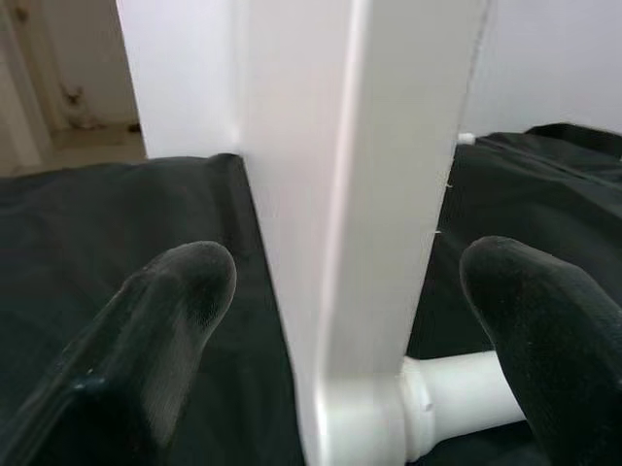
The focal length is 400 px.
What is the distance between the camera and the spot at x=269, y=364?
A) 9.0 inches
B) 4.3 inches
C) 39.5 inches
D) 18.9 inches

A

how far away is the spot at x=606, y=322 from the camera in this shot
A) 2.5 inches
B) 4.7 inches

A

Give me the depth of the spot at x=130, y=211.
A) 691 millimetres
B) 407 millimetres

B

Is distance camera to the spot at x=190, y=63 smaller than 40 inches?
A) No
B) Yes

B

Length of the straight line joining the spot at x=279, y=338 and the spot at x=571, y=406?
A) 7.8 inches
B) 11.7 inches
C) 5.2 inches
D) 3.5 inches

A

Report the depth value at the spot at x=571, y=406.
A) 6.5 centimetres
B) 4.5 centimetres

A

